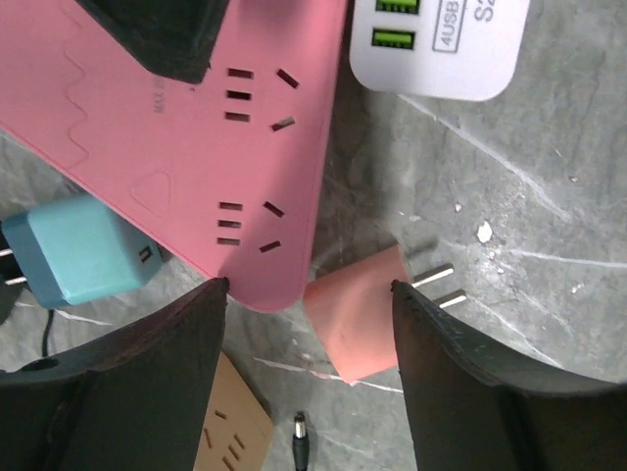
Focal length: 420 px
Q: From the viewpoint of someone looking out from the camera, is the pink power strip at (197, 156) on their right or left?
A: left
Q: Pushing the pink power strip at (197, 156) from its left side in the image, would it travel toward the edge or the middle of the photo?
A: the middle
